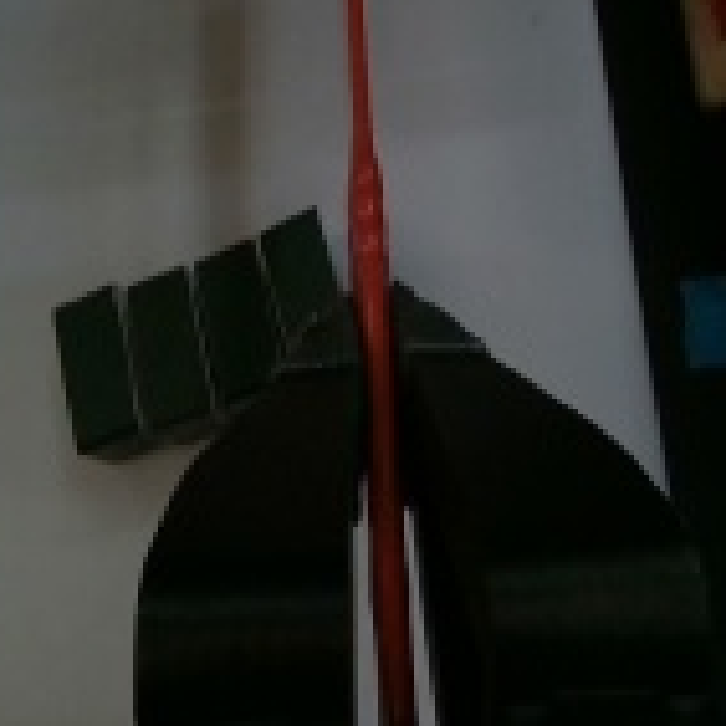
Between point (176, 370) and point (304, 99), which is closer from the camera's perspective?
point (176, 370)

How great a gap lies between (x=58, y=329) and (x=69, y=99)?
89 millimetres

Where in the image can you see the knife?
(370, 212)

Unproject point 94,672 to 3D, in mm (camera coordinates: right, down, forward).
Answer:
(-93, 80, 283)

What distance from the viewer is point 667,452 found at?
0.283 metres

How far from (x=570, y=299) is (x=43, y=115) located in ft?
0.704

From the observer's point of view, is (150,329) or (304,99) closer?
(150,329)

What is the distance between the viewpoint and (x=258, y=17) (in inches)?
12.40

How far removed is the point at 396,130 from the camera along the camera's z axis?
0.305 m

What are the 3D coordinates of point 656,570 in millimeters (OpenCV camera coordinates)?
(27, 14, 76)

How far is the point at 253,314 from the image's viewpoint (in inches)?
10.12

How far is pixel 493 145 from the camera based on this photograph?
301 millimetres

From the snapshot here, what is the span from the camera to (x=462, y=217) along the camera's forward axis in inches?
11.73

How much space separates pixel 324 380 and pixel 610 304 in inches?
8.15

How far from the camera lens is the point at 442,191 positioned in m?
0.300

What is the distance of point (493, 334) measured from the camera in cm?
29.1

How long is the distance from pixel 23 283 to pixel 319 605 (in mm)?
269

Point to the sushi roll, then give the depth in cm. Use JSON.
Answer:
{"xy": [212, 334], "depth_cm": 25.8}

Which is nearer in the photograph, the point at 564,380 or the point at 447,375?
the point at 447,375
